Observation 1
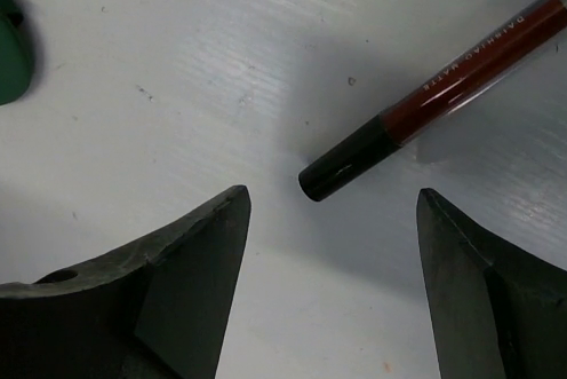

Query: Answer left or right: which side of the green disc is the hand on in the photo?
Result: right
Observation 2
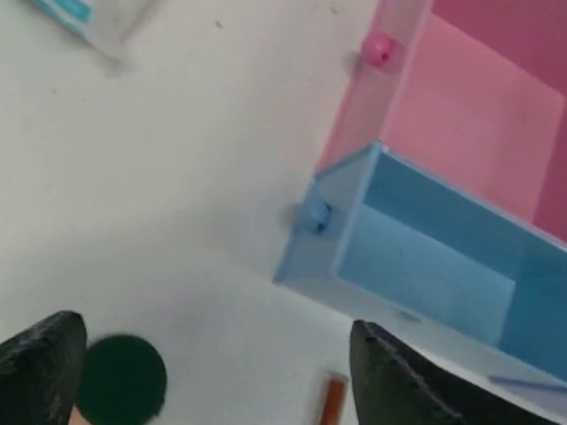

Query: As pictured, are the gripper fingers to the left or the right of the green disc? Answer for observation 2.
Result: right
